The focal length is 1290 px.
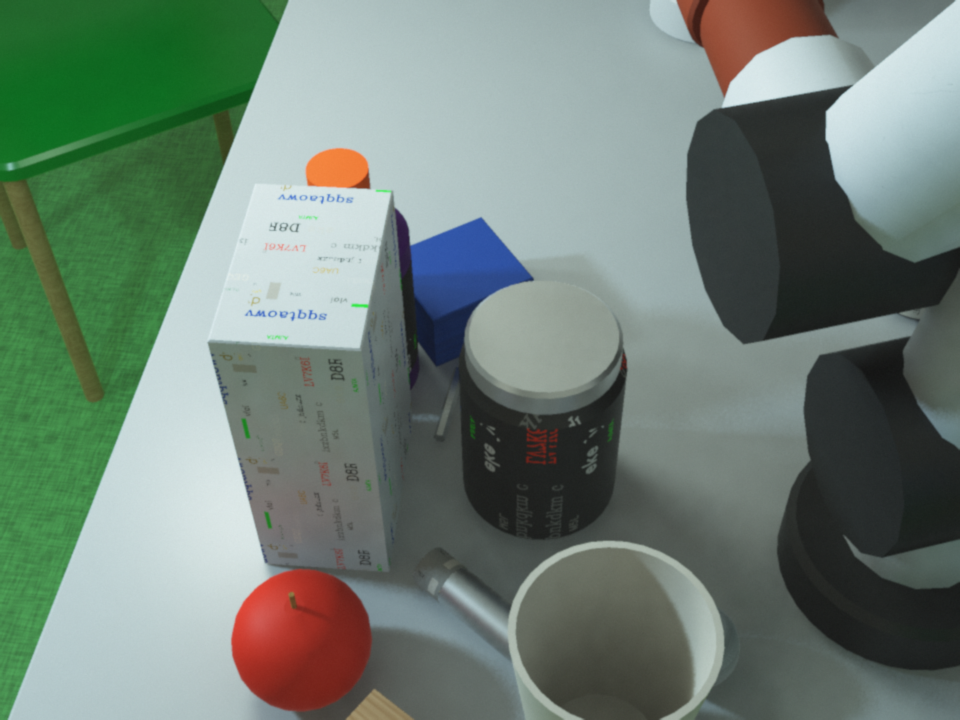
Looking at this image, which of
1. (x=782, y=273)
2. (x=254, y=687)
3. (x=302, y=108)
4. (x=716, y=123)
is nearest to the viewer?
(x=782, y=273)

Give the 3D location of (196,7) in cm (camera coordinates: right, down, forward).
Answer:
(-39.5, -49.1, 179.6)

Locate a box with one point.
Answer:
(317, 373)

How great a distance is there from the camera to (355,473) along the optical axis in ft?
1.883

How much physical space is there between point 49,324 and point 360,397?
162.8 cm

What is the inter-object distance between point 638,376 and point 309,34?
15.30 inches

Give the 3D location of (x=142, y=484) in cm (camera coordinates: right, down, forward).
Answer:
(-17.6, 6.5, 67.3)

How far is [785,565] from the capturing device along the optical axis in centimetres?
61.9

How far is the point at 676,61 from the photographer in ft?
2.971

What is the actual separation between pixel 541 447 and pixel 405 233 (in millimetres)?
135

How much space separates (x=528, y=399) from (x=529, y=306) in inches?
2.07

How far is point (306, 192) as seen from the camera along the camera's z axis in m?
0.571

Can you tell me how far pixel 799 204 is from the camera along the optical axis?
1.443 ft

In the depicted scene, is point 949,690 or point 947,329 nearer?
point 947,329

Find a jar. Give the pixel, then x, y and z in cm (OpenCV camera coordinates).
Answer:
(541,408), at (2.7, 2.1, 56.7)

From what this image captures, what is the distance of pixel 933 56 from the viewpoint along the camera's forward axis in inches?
15.71

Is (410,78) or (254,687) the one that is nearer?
(254,687)

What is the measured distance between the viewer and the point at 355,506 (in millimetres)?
594

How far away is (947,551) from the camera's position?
0.563 metres
